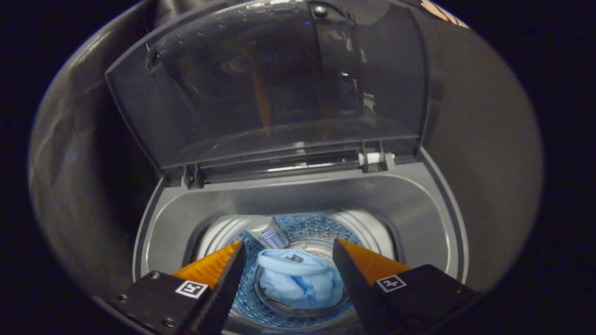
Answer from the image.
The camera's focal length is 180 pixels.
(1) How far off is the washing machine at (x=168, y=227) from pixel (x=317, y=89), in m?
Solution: That's roughly 0.297 m.
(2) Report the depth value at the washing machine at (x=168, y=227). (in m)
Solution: Looks like 0.186 m.
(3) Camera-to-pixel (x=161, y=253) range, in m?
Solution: Somewhere near 0.152 m.
